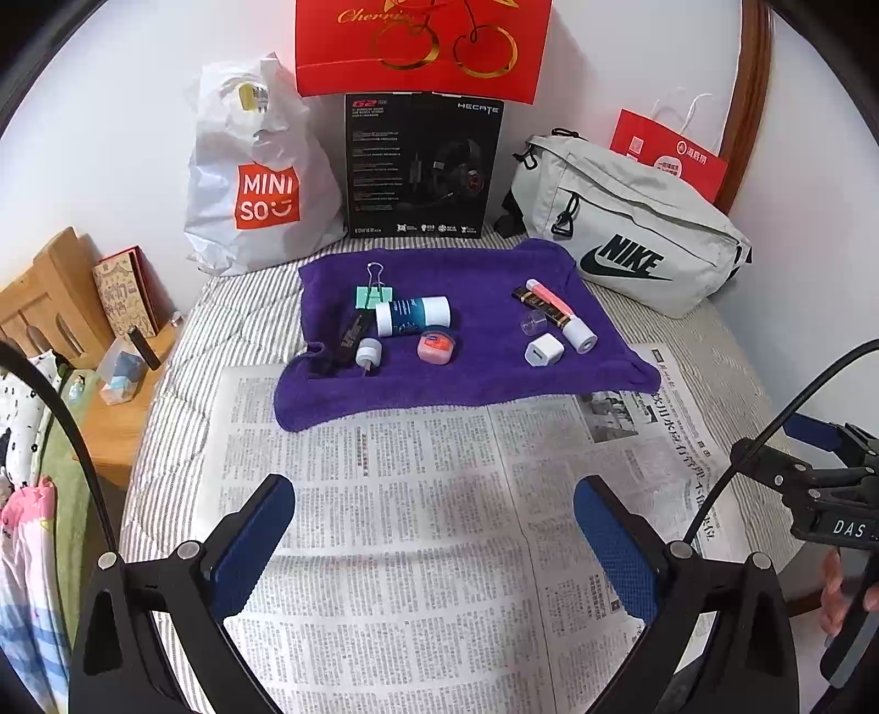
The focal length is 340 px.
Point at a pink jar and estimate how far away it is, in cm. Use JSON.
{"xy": [436, 347], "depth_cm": 32.8}
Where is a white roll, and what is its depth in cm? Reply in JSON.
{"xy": [580, 334], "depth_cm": 34.6}
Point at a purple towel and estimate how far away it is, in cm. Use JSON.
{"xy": [484, 378], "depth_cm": 29.4}
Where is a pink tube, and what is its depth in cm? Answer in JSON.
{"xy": [549, 296], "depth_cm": 40.6}
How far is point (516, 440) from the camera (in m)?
0.298
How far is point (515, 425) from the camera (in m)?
0.307
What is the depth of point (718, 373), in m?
0.378
